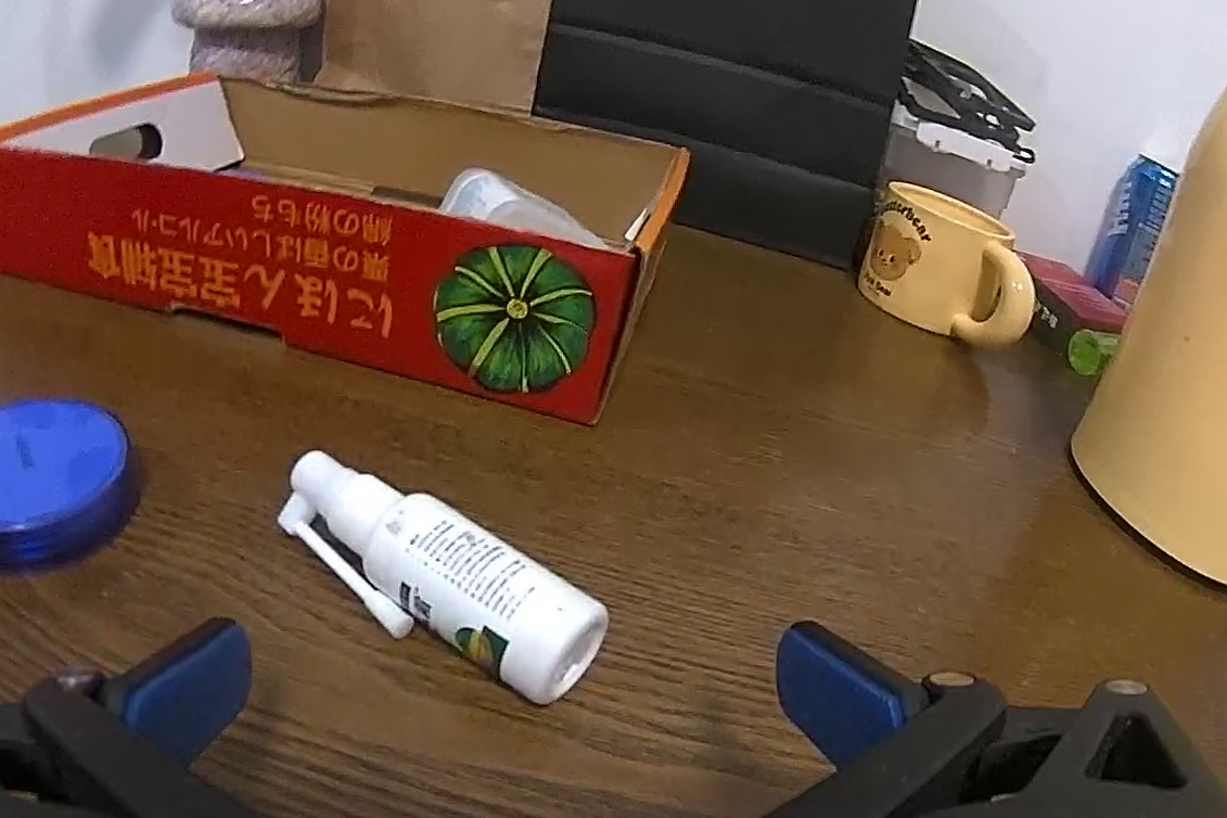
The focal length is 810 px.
Q1. If the robot exchanged the positions of the yellow mug and the round blue lid, would the yellow mug appear on the left or right of the round blue lid?
A1. left

Q2. Facing the camera, which way do I nudge the yellow mug so it gets nearer the white spray bottle at pixel 450,576, my left or right?
A2. right

Q3. Centered and lined up on top of the round blue lid, would the yellow mug extend past both ends of it?
A3. yes

Q4. If a report wrongly lists one of the yellow mug or the round blue lid as the smaller, which one does it list?
A4. the yellow mug

Q5. Would a gripper entering from the left border of the photo reach the round blue lid sooner than one entering from the right border?
A5. yes

Q6. If the camera may only move in a straight line, which of the white spray bottle at pixel 450,576 or the yellow mug is the shorter trip to bump?
A6. the white spray bottle

